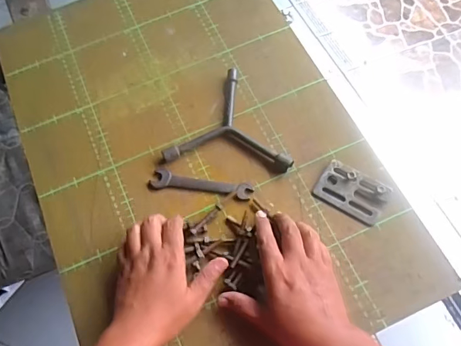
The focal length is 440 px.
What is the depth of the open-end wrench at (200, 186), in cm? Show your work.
Edge pixels: (151, 179), (253, 191)
Physical size across the view ≈ 12.4 cm
Size in the image = √((253 − 151)² + (191 − 179)²) = 103 px
Depth = focal length × physical size ÷ size in the image = 440 × 12.4 ÷ 103 = 53.0 cm
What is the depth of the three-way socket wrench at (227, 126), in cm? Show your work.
Edge pixels: (161, 160), (293, 160)
Physical size across the view ≈ 16.8 cm
Size in the image = 293 − 161 = 132 px
Depth = focal length × physical size ÷ size in the image = 440 × 16.8 ÷ 132 = 56.0 cm
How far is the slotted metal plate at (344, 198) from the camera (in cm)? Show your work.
Edge pixels: (315, 181), (379, 215)
Physical size across the view ≈ 8.4 cm
Size in the image = √((379 − 315)² + (215 − 181)²) = 72 px
Depth = focal length × physical size ÷ size in the image = 440 × 8.4 ÷ 72 = 51.3 cm
